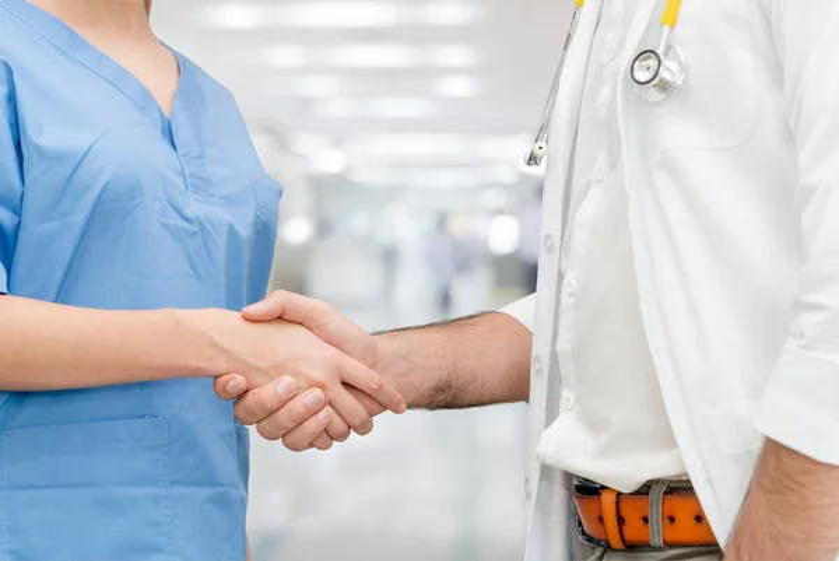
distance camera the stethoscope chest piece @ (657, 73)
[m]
approx. 1.096 m

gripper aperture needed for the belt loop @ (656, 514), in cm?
approx. 1.2 cm

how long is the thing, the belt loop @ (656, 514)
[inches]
approx. 2.0 in

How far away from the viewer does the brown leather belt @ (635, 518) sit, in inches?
approx. 45.1 in

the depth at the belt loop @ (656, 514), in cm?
approx. 112.8 cm

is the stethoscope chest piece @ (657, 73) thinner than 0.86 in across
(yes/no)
no

